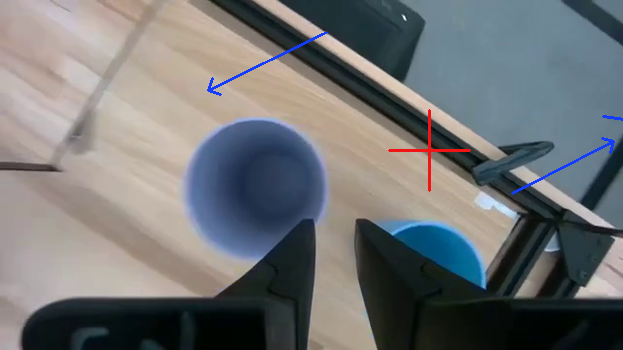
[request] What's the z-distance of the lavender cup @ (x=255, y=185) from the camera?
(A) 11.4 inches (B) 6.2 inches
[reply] (A) 11.4 inches
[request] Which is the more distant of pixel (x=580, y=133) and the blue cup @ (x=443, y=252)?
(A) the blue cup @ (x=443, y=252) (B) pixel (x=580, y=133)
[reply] (B) pixel (x=580, y=133)
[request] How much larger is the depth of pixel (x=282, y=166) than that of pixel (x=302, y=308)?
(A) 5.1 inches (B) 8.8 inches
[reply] (B) 8.8 inches
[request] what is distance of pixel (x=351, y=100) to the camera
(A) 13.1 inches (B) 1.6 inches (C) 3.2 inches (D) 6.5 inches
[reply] (A) 13.1 inches
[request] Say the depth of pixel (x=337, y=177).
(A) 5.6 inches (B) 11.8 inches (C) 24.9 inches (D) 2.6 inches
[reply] (B) 11.8 inches
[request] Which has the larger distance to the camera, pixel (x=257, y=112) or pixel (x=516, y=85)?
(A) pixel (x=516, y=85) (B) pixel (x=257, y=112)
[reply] (A) pixel (x=516, y=85)
